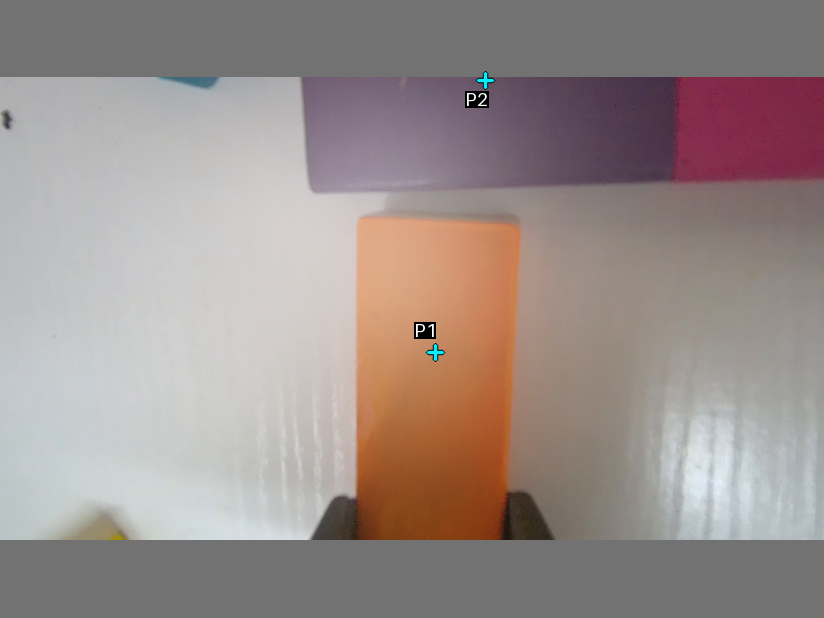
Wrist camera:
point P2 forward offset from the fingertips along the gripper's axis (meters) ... 0.02
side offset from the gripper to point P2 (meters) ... right by 0.01
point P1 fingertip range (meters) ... 0.04
